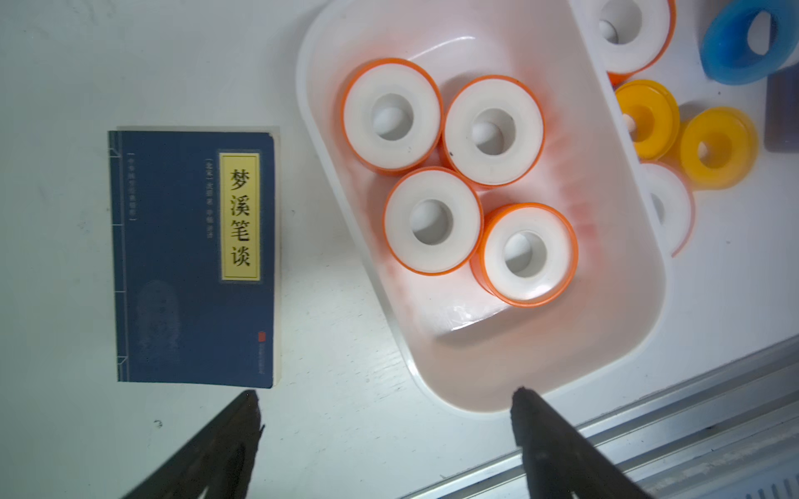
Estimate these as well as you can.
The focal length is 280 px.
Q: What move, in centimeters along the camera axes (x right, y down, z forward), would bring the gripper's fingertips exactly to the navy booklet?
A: (-15.3, -6.8, 12.0)
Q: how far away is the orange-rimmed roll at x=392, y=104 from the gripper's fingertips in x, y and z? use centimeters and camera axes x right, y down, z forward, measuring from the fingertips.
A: (-0.2, -14.8, 11.1)
